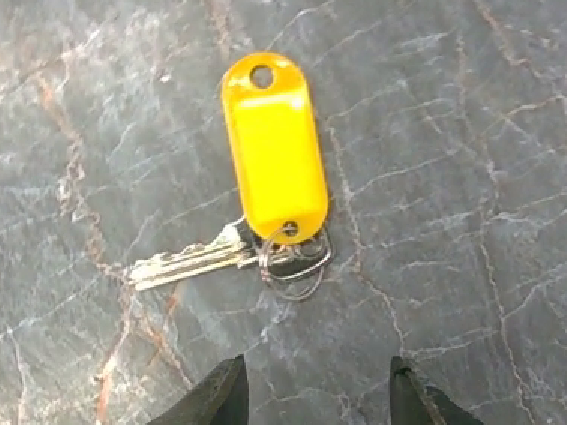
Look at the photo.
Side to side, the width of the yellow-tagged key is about 2.2 cm.
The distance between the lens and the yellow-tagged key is 16.2 cm.
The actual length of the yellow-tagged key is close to 4.9 cm.
